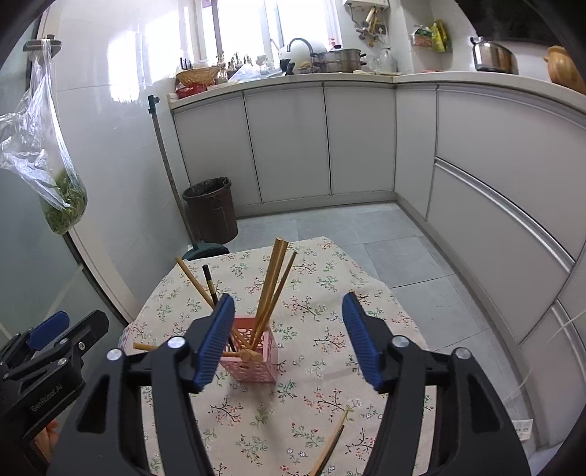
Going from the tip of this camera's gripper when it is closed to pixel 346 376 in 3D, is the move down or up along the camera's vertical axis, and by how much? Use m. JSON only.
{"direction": "down", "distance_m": 0.177}

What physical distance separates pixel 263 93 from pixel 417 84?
0.748 metres

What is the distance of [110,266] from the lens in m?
0.429

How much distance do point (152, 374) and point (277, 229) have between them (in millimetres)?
1168

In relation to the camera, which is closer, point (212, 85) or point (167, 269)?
point (167, 269)

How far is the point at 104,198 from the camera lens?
52.2 centimetres

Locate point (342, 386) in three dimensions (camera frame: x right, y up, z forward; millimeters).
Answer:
(83, -225, 292)

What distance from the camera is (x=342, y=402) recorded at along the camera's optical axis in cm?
26.9

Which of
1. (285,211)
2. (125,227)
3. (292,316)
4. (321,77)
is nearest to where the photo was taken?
(292,316)

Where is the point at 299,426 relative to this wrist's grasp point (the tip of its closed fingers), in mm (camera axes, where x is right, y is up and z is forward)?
(14, -229, 115)

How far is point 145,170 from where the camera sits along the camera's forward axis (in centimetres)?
76.2

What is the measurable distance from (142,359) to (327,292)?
40.9cm

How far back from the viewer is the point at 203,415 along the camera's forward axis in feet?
0.862

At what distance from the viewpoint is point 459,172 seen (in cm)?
62.9

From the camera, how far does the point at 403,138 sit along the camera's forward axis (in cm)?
100.7

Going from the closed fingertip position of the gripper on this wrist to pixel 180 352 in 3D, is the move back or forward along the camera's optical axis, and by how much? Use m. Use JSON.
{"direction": "back", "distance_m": 0.062}

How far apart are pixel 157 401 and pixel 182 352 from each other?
0.080 ft

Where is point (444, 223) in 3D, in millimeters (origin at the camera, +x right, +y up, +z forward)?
(663, 81, 793)

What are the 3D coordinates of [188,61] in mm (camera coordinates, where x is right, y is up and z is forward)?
(-685, 1228, 1048)

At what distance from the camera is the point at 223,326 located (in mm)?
94

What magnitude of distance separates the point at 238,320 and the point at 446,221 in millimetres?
894

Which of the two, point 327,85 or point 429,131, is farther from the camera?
point 327,85

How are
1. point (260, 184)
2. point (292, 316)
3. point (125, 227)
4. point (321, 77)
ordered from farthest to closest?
point (260, 184), point (321, 77), point (125, 227), point (292, 316)

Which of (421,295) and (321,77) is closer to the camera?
(421,295)

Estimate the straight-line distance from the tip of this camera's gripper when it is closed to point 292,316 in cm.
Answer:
31.0

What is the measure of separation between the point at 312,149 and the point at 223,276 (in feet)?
2.879

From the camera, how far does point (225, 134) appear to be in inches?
41.54
